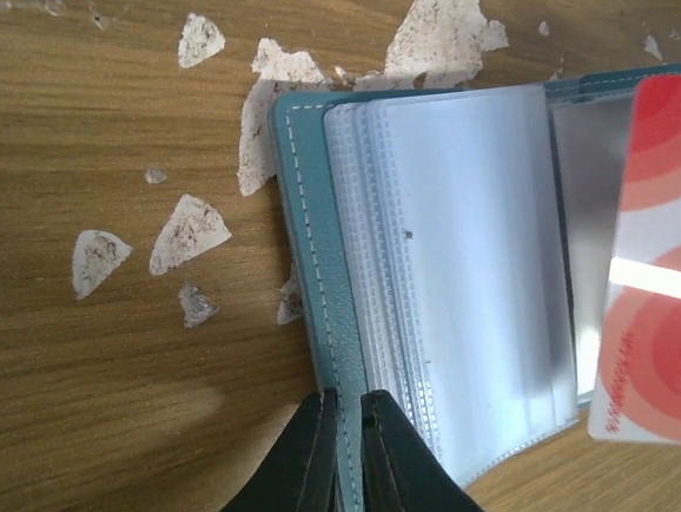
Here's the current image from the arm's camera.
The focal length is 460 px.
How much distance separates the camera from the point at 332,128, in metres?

about 0.097 metres

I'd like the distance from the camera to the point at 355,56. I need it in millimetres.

about 110 millimetres

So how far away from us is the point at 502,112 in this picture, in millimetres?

about 117 millimetres

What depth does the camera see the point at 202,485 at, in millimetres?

about 95 millimetres

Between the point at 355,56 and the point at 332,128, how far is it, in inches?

about 1.0 inches

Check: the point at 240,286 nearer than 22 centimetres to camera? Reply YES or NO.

YES

